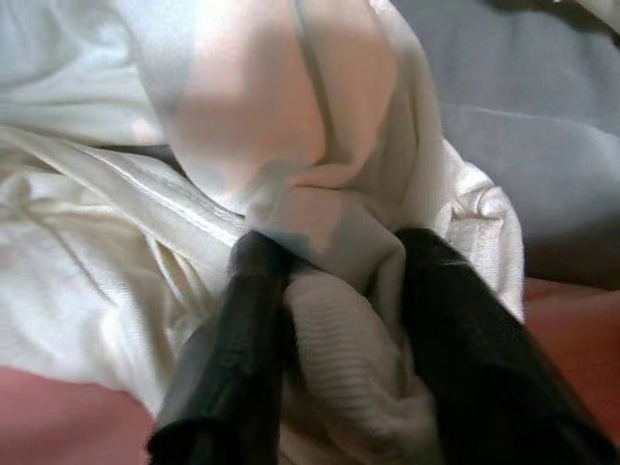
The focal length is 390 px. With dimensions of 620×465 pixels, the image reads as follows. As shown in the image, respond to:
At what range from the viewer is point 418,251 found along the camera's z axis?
7.6 centimetres

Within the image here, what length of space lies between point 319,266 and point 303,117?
1.33 inches

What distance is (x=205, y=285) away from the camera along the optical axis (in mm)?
93

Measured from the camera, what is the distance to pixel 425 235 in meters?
0.081

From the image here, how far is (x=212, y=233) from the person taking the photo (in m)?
0.096

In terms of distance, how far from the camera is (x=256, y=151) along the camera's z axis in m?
0.089

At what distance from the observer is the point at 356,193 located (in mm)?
87

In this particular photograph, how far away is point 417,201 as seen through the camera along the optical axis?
0.113 meters

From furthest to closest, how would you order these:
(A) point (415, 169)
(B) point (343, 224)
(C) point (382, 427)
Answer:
1. (A) point (415, 169)
2. (B) point (343, 224)
3. (C) point (382, 427)

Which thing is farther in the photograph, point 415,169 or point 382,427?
point 415,169

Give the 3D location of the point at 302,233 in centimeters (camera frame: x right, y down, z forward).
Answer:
(-0.1, 0.1, 7.5)

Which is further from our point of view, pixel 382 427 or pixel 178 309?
pixel 178 309

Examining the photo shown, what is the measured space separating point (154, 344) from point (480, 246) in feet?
0.264

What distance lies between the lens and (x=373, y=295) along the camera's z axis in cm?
7.8

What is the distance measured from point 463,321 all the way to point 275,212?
40 mm

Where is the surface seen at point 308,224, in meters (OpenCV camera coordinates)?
(0.000, -0.001, 0.075)

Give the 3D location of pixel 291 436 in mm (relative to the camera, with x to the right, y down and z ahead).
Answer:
(-3, 36, 67)

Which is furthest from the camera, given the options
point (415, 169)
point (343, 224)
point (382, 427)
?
point (415, 169)

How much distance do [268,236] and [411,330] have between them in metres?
0.032

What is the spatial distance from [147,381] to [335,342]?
4.6 centimetres

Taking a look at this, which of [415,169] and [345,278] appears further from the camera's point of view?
[415,169]

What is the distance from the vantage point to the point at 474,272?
6.9cm

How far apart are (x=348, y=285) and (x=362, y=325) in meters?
0.011
